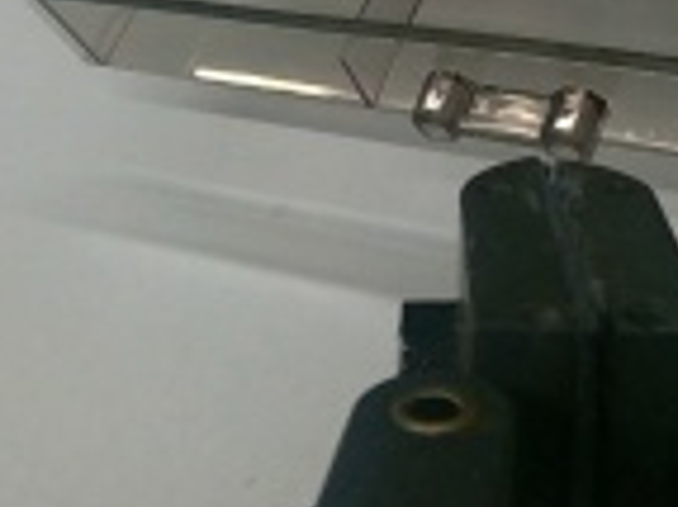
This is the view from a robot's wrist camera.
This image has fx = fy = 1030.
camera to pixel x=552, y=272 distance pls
8.6cm
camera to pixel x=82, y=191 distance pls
27.1cm
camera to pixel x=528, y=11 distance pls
25.1cm
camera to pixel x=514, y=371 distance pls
7.9cm
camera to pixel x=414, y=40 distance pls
18.1cm
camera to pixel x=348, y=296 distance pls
22.7cm
